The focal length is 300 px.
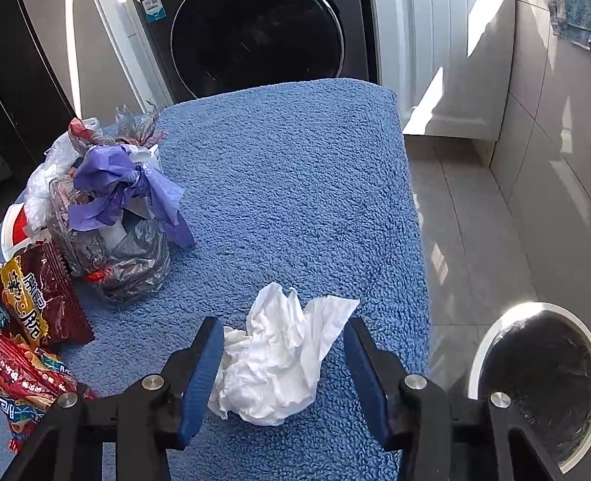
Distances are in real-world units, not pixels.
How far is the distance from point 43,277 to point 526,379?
0.631 m

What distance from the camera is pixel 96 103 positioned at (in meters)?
0.778

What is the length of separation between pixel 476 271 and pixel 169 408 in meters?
0.769

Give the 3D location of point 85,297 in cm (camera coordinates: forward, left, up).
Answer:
(18.6, 16.0, -4.2)

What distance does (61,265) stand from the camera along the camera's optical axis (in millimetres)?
154

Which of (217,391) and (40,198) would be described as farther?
(40,198)

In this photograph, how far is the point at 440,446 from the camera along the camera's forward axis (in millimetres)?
50

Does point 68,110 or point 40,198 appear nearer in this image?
point 40,198

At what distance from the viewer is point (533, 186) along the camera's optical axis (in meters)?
0.599

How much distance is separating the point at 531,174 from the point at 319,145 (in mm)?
710

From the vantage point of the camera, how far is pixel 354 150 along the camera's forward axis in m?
0.232

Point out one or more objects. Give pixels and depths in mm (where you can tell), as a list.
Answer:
- towel [288, 181]: 222 mm
- crumpled white tissue [283, 357]: 104 mm
- washing machine [253, 10]: 582 mm
- black liner [542, 377]

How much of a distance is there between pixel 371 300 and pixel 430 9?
792mm

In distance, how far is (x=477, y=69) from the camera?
629 mm

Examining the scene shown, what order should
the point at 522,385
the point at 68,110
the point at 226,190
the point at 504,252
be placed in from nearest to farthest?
the point at 226,190
the point at 522,385
the point at 504,252
the point at 68,110

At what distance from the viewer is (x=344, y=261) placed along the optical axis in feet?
0.552

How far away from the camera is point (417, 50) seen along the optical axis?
639 mm

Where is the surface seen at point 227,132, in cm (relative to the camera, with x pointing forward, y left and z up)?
(29.3, 7.0, 11.2)
